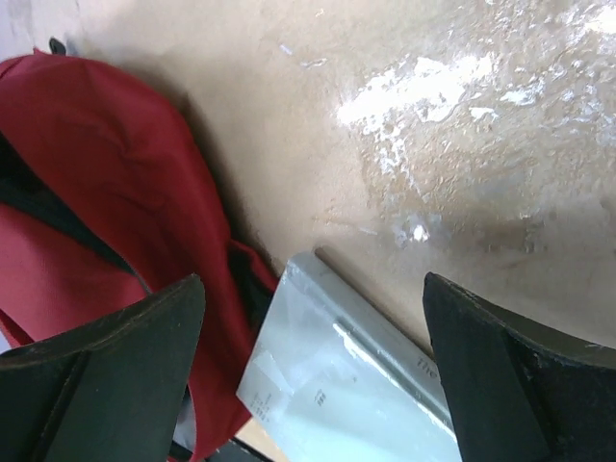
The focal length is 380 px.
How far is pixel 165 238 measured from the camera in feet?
0.833

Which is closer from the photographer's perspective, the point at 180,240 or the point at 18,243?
the point at 18,243

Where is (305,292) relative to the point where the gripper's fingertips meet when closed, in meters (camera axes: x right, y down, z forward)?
(-0.004, 0.012, 0.057)

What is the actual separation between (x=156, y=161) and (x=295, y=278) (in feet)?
0.393

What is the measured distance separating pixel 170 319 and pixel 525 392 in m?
0.095

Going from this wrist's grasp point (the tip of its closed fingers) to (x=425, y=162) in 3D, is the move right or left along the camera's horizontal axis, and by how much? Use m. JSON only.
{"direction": "right", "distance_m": 0.047}

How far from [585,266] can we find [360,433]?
5.77 inches

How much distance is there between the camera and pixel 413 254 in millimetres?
175

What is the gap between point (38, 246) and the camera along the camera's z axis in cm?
20.2

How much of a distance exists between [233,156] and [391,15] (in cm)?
13.7

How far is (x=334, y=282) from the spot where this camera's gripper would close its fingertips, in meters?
0.055

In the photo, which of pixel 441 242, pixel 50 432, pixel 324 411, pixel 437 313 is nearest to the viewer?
pixel 50 432

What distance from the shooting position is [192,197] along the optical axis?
24.1 cm

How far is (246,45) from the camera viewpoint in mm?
207

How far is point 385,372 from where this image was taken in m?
0.183

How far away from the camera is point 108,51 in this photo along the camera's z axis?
33.2 cm

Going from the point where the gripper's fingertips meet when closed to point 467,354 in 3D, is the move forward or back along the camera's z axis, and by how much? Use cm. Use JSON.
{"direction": "back", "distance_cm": 4.4}

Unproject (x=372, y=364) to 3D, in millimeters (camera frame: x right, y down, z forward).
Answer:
(28, 63, 187)

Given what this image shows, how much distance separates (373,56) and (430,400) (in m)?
0.152

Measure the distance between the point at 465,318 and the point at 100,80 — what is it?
0.265 metres

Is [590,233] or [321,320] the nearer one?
[590,233]

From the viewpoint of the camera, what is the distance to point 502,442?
8.5cm

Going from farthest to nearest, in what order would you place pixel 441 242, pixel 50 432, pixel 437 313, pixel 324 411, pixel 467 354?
pixel 324 411 > pixel 441 242 > pixel 437 313 > pixel 467 354 > pixel 50 432

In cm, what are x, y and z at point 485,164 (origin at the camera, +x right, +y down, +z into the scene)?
(6.3, -2.7, 14.0)

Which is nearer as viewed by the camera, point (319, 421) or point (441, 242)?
point (441, 242)

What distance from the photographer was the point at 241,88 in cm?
22.2

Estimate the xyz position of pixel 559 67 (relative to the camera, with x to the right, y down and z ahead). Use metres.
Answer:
(0.075, -0.052, 0.115)
